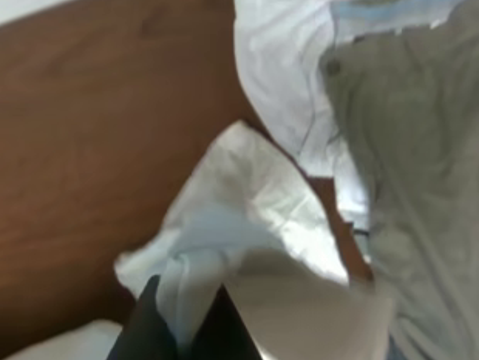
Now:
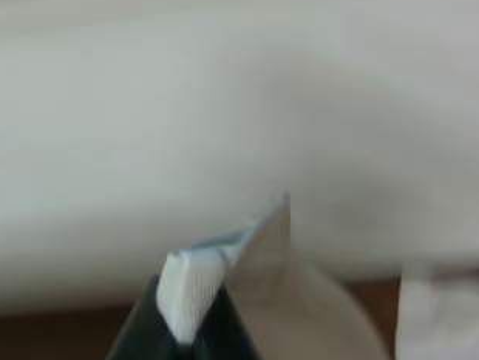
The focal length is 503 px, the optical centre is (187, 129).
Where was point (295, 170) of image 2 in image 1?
out of view
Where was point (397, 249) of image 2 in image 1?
out of view
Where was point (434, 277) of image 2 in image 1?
out of view
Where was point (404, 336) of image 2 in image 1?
out of view
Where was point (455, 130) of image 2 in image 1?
out of view
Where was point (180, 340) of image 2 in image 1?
on the gripper
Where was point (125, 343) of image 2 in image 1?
on the gripper
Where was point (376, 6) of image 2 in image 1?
out of view
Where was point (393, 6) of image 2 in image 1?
out of view
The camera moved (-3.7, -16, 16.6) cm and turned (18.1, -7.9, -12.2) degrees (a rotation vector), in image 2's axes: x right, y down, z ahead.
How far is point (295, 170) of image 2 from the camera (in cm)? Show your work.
Match in image 1: out of view, so can't triangulate
Estimated depth ≈ 41.3 cm
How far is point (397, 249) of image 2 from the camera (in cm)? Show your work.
Match in image 1: out of view, so can't triangulate
Estimated depth ≈ 49.5 cm
